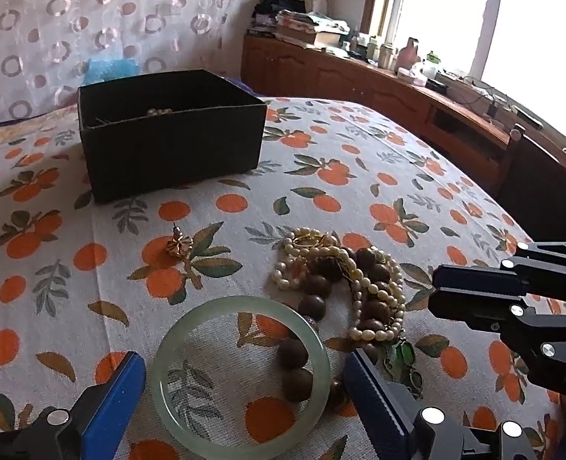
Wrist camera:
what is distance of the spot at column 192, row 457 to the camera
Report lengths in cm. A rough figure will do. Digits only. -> 9
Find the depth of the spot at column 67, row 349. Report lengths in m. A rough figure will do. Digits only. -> 0.11
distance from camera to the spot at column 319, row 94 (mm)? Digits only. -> 1652
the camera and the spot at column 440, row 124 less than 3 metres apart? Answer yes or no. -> Yes
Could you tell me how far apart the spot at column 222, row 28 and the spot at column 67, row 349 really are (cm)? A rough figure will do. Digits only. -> 232
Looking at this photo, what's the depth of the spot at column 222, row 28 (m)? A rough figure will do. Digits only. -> 1.83
